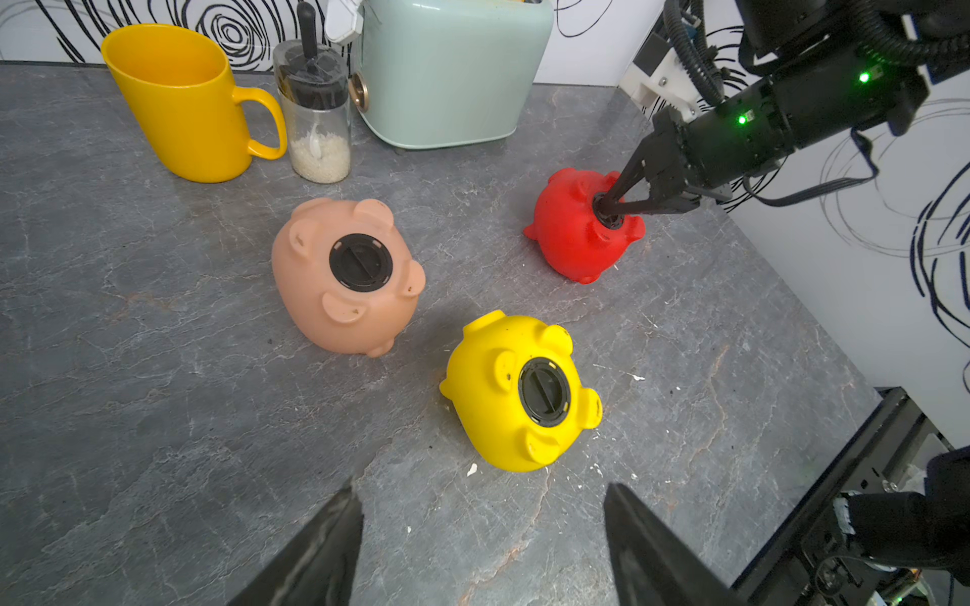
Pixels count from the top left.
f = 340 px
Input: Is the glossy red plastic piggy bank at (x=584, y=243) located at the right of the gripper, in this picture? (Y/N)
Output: Y
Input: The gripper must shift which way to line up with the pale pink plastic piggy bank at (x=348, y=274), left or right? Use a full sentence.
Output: The side of the gripper that the pale pink plastic piggy bank at (x=348, y=274) is on is the left.
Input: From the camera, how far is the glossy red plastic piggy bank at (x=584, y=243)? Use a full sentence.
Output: Along the camera's viewing axis, the glossy red plastic piggy bank at (x=584, y=243) is 36.5 cm out.
